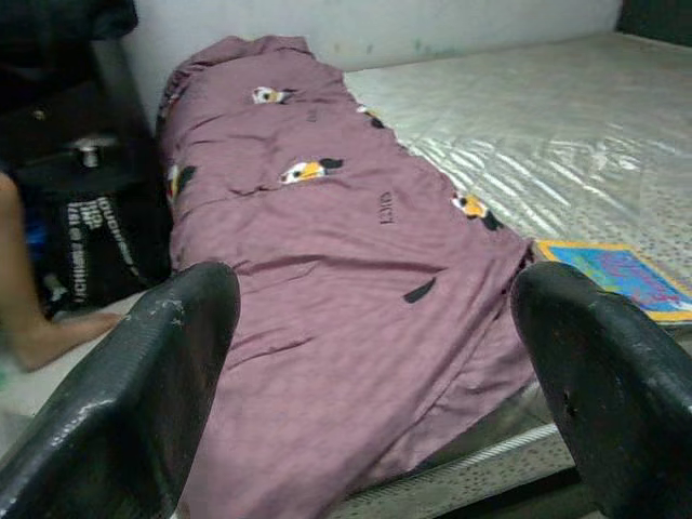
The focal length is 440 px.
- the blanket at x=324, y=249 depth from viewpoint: 65cm
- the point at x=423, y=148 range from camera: 97cm
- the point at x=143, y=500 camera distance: 6cm
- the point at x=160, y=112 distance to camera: 132cm
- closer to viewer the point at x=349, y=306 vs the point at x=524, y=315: The point at x=524, y=315
